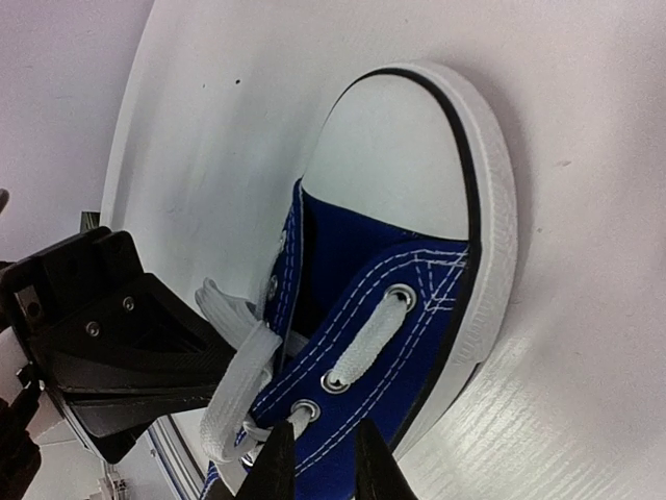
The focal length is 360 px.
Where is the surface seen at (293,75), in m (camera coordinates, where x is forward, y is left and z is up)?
(0.194, 0.019, 0.103)

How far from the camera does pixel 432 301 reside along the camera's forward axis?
101 millimetres

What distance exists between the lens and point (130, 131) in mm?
452

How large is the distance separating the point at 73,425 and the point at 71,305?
0.055m

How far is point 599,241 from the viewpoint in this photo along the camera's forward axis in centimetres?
9.2

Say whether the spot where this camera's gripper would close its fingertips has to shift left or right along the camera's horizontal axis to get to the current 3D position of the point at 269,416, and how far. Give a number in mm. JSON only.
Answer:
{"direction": "left", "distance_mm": 22}

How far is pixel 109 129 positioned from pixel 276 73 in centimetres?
48.9

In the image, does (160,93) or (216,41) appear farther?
(160,93)

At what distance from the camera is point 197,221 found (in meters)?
0.279

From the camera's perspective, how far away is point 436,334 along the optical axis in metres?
0.104

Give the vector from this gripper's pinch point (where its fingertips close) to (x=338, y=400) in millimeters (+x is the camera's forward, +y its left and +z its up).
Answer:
(15, -2, 3)

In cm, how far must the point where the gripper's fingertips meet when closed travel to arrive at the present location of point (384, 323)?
3.4

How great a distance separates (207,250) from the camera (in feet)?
0.877

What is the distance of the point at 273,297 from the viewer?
124 mm

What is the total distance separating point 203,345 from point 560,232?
13.1 cm

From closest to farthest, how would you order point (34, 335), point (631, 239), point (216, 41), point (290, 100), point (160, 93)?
point (631, 239) → point (34, 335) → point (290, 100) → point (216, 41) → point (160, 93)

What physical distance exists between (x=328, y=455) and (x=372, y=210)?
8.5 centimetres

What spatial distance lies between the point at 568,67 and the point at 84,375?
204mm

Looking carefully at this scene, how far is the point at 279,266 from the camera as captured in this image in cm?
12.4

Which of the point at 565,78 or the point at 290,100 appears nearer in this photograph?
the point at 565,78

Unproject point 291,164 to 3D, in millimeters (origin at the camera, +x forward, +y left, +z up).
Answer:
(195, 19, 48)

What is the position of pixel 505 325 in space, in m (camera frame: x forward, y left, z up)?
(0.116, -0.064, -0.027)

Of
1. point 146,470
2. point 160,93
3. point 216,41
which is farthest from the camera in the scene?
point 146,470

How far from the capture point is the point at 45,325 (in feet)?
0.384

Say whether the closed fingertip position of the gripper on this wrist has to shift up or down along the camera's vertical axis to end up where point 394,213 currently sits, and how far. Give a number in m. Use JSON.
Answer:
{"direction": "up", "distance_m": 0.062}

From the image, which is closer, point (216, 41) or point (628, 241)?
point (628, 241)

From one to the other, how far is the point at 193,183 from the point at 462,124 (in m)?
0.248
